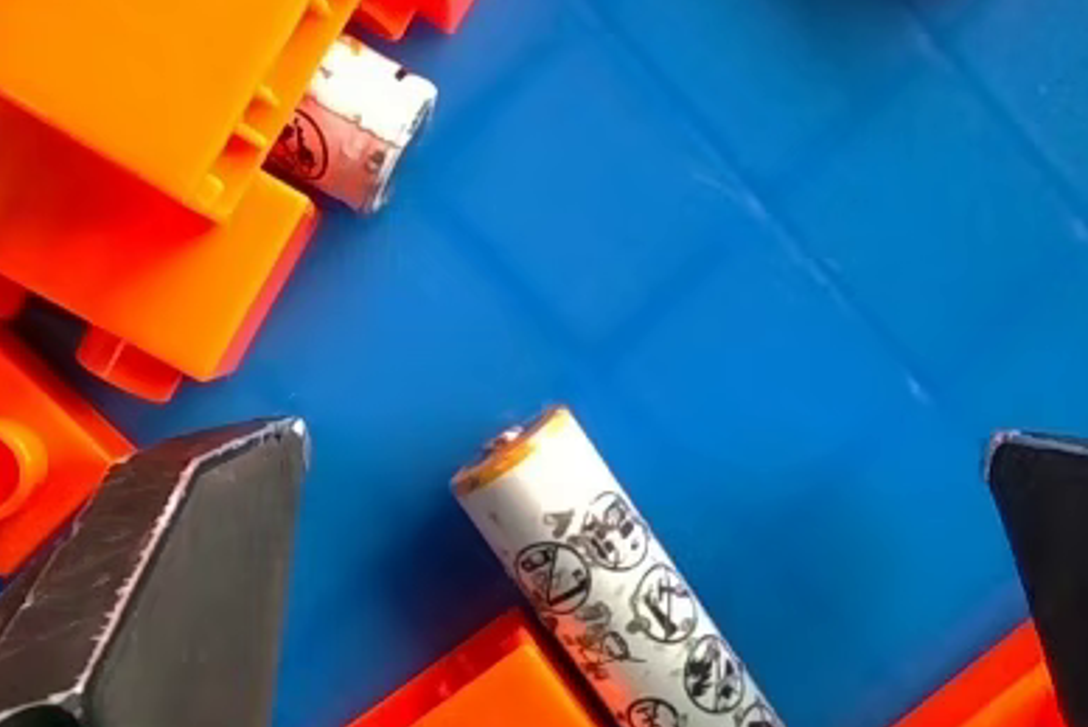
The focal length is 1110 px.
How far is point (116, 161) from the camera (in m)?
0.083
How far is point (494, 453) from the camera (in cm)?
11.2
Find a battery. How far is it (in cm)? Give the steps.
Pixel: (545, 501)
Endpoints: (583, 676), (693, 599)
Span in pixels = sqrt((693 - 583)**2 + (676 - 599)**2) = 134 px
True span ~ 1.4 cm
Distance from the camera = focal length * true span / span in pixels = 1110 * 1.4 / 134 = 11.6 cm
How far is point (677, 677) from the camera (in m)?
0.112
